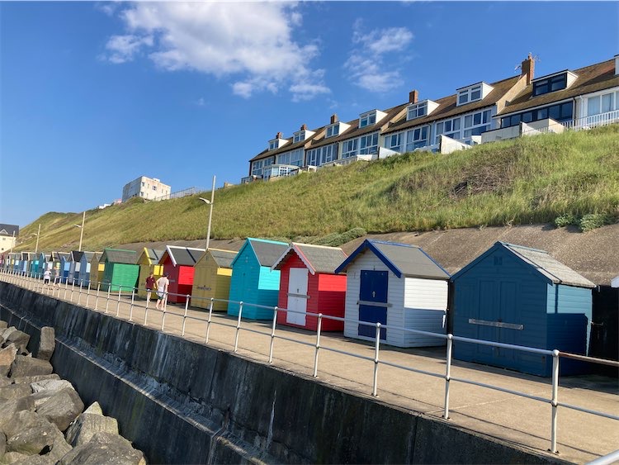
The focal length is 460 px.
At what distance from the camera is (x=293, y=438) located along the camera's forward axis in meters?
7.34

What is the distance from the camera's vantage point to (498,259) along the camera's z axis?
10.5 meters

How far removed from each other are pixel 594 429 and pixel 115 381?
38.3ft

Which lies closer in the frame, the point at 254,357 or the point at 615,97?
the point at 254,357

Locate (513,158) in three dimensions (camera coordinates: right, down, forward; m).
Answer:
(11.90, -4.33, 26.72)

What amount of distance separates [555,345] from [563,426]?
4.10 metres

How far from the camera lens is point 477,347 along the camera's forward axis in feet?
34.8

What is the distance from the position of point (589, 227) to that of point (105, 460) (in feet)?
56.2

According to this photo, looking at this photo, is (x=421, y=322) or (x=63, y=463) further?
(x=421, y=322)

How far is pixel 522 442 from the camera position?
199 inches

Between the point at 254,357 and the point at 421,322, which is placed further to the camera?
the point at 421,322

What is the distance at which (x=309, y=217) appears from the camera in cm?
3603

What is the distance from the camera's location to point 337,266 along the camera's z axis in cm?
1620

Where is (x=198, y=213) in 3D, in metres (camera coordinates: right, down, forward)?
(-13.54, -2.32, 55.97)

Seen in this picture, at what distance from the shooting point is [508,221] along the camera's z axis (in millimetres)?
20594

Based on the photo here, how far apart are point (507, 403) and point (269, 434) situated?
3.85m

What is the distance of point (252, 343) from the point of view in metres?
11.6

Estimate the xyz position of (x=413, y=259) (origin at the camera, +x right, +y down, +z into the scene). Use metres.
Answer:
(3.09, 0.81, 13.59)

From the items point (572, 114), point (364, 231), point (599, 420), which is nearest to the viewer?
point (599, 420)

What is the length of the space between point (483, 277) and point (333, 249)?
748 cm

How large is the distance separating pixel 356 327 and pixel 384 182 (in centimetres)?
2319

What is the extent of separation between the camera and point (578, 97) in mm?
33594

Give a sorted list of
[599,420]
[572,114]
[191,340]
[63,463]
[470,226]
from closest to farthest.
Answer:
[599,420] → [63,463] → [191,340] → [470,226] → [572,114]
